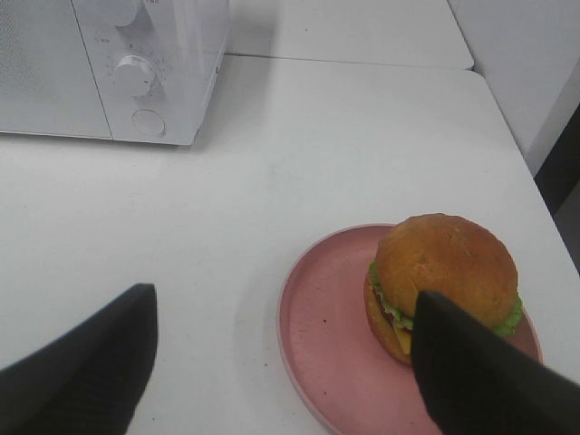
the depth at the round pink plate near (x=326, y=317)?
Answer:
Around 394 millimetres.
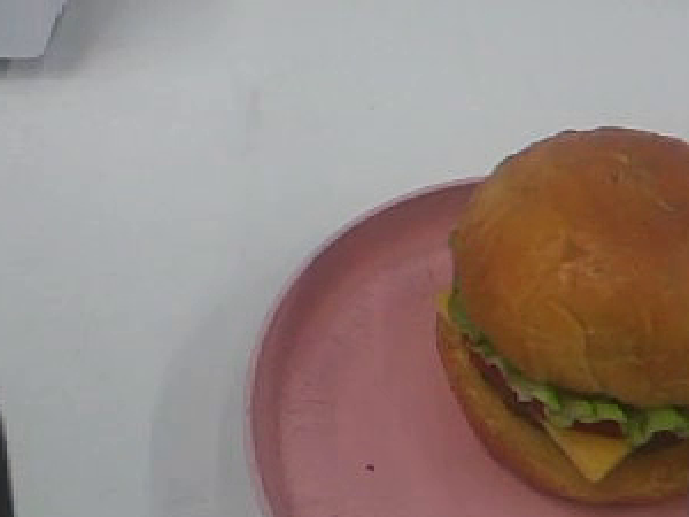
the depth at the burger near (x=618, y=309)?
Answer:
Around 336 millimetres.
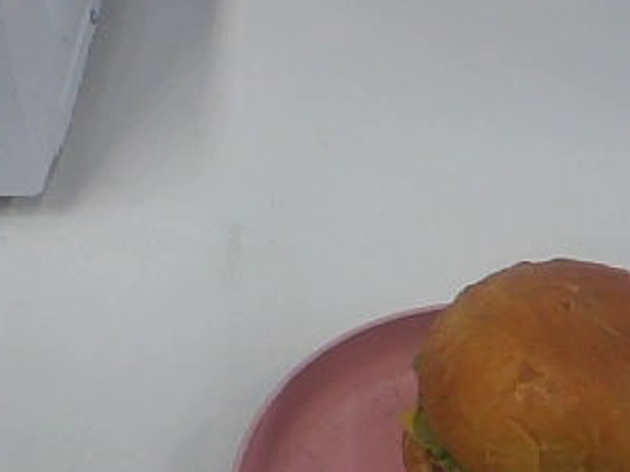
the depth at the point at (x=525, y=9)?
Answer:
Around 680 millimetres.
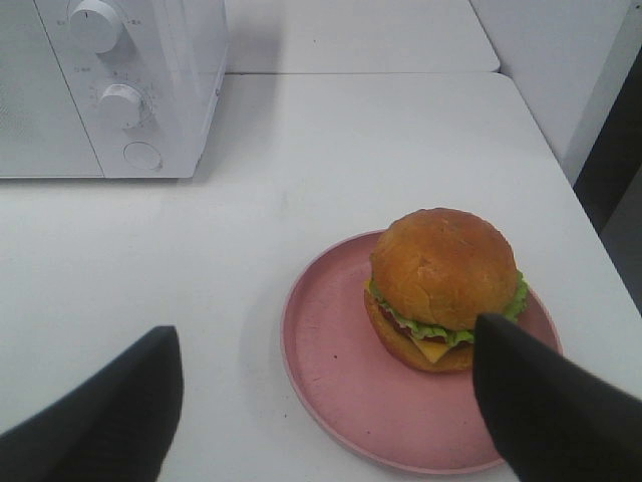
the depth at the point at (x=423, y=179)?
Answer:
Around 545 millimetres.
